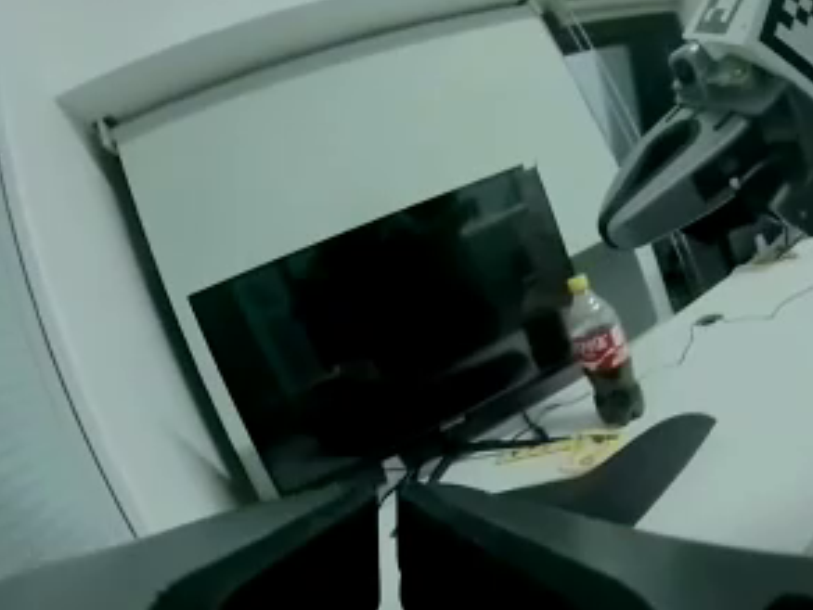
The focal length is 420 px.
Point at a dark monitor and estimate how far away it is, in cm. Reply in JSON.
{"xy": [410, 324], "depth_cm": 67.7}
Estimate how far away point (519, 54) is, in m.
1.159
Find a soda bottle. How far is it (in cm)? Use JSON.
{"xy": [597, 335], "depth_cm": 61.9}
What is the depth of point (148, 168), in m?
0.918
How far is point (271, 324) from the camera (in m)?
0.634
